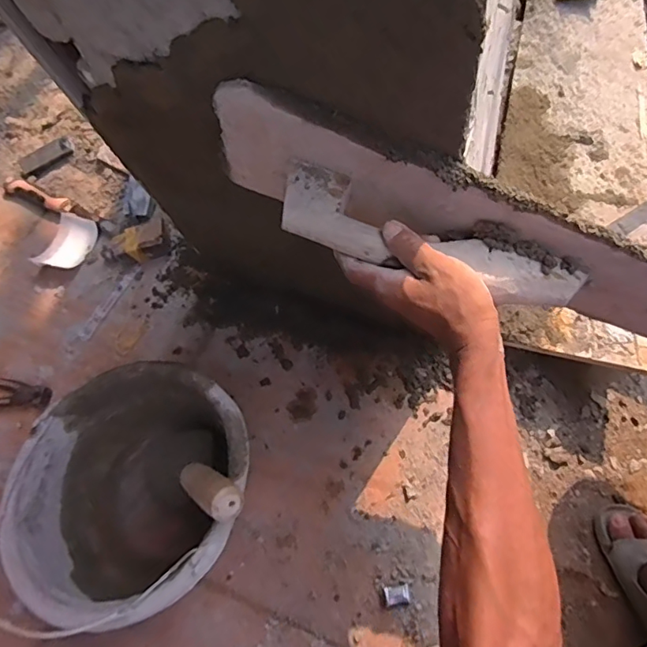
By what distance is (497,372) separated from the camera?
1.240 feet

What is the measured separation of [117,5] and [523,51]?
81.0 centimetres

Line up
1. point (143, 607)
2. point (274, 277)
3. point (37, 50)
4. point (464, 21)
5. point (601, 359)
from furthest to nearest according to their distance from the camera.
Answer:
point (274, 277), point (601, 359), point (143, 607), point (37, 50), point (464, 21)

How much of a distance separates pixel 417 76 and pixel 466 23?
5.4 cm

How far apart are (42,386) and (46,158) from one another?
0.405 meters

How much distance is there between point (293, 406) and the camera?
28.97 inches

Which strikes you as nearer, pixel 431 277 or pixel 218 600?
pixel 431 277

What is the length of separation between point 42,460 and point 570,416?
2.192ft

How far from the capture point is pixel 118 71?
433 mm

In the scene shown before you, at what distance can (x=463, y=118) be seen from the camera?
319 mm

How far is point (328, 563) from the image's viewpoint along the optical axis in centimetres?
66.5

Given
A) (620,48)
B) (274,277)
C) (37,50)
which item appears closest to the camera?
(37,50)

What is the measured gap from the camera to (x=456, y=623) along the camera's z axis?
1.170 feet

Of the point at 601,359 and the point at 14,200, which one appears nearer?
the point at 601,359

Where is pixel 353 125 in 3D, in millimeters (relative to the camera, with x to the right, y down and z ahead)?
(24, -147, 361)

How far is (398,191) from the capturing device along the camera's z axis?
1.327 feet

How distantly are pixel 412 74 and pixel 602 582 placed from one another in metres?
0.660

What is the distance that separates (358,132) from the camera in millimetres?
363

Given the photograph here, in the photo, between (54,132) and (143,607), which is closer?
(143,607)

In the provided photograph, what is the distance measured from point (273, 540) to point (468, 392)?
409mm

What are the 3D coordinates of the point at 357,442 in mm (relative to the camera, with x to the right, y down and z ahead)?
(52, 153, 706)

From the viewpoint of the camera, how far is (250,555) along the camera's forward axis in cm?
68.2

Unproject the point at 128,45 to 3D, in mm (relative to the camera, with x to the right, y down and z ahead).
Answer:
(-152, -222, 400)
